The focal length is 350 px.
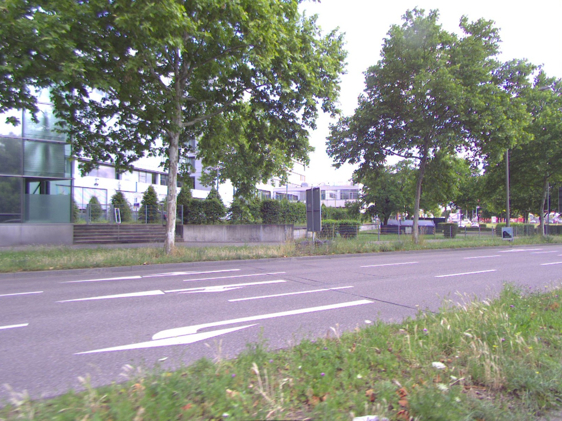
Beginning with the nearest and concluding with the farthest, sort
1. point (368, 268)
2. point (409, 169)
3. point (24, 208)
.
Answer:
point (368, 268) → point (24, 208) → point (409, 169)

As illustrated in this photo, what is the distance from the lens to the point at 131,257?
39.6ft

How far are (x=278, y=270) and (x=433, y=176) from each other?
18.8 metres

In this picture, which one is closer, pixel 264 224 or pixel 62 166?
pixel 62 166

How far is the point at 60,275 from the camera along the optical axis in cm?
976

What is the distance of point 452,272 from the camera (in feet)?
31.8

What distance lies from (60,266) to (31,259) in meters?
1.50

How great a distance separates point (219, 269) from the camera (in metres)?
10.6

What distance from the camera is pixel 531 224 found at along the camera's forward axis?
43931 millimetres

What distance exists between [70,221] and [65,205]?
2.96 ft

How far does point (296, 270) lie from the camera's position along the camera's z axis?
10.2 meters

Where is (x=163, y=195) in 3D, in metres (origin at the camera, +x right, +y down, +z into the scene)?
(-8.82, -1.07, 26.07)

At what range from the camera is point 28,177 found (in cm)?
1873

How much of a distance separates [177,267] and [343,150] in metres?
14.9

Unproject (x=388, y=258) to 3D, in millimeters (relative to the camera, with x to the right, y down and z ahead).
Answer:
(4189, 1819, 13501)

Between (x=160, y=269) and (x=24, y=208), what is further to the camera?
(x=24, y=208)

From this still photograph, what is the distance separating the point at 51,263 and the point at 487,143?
77.6ft

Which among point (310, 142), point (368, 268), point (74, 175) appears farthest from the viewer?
point (74, 175)

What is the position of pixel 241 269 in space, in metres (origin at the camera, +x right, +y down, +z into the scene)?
(-1.21, 1.77, 10.71)

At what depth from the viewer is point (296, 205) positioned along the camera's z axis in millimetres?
29631

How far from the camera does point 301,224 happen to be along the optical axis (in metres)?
27.5

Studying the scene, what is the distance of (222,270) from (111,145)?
27.7 feet

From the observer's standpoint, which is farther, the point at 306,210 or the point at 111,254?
the point at 306,210
